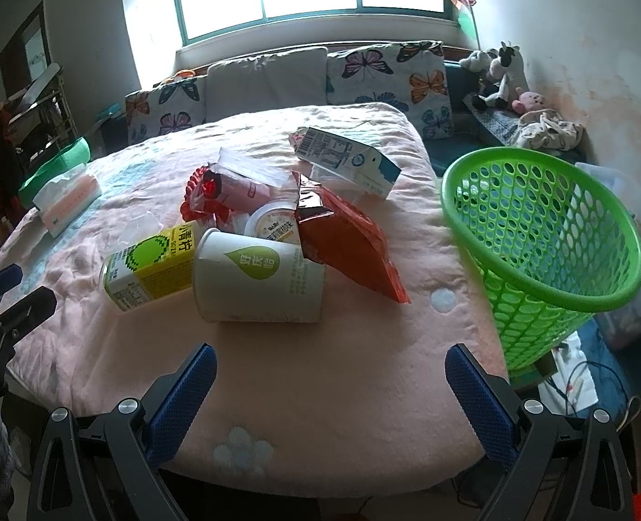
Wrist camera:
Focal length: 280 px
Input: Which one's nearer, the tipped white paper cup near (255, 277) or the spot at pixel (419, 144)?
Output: The tipped white paper cup near (255, 277).
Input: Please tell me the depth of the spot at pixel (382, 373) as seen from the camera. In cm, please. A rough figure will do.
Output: 18 centimeters.
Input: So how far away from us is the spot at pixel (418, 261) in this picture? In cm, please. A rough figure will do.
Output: 24 centimeters.
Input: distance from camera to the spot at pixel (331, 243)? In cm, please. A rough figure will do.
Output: 18 centimeters.
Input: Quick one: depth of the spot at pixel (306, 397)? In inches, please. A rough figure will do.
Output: 7 inches.
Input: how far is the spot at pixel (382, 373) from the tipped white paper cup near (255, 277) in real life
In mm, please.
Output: 105 millimeters.
